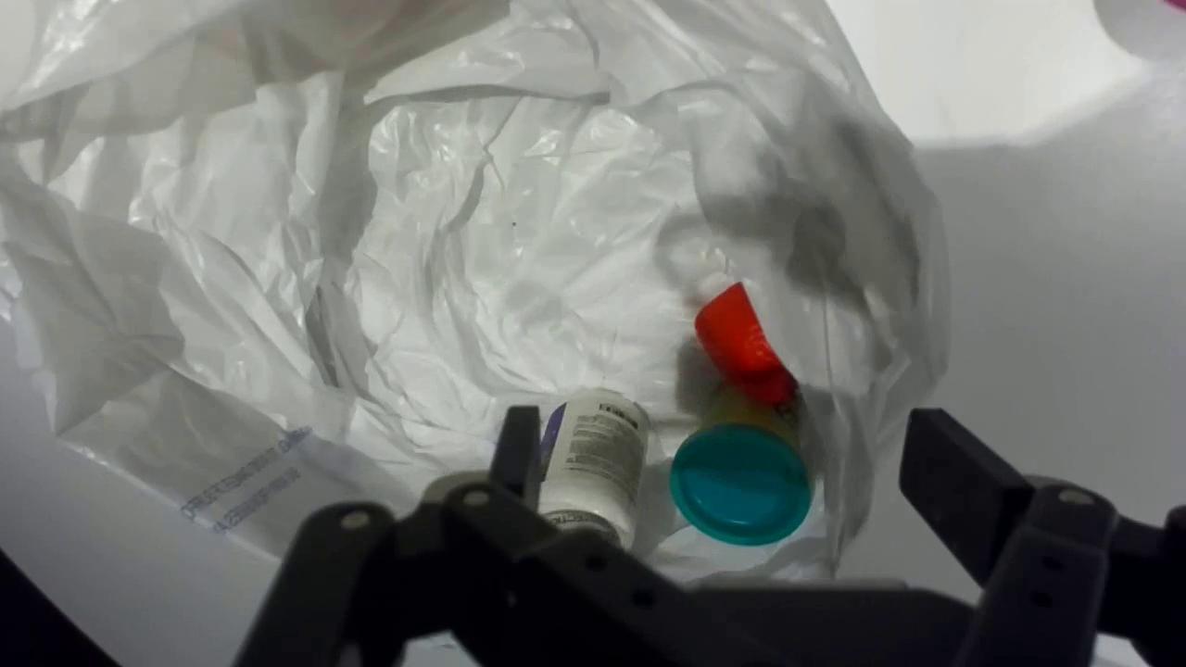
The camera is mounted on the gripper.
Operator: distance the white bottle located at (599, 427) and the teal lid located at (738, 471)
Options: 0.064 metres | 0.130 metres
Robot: 0.064 metres
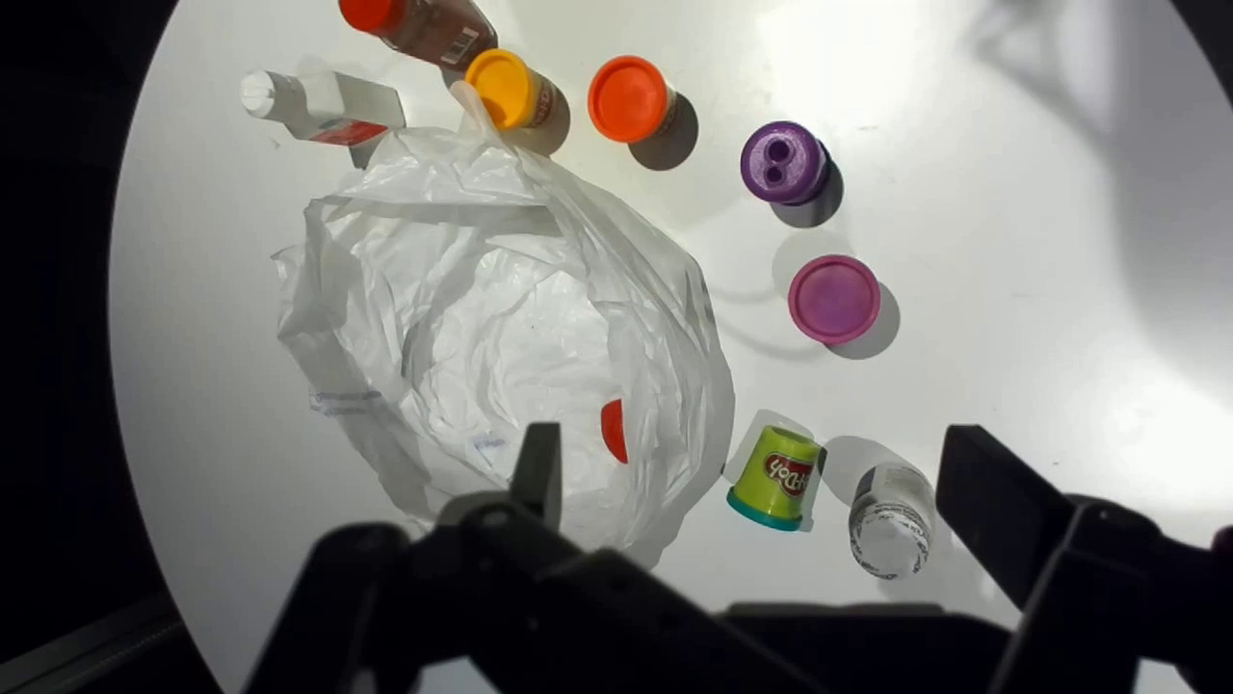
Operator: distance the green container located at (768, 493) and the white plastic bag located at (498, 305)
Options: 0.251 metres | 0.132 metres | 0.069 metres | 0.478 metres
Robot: 0.251 metres
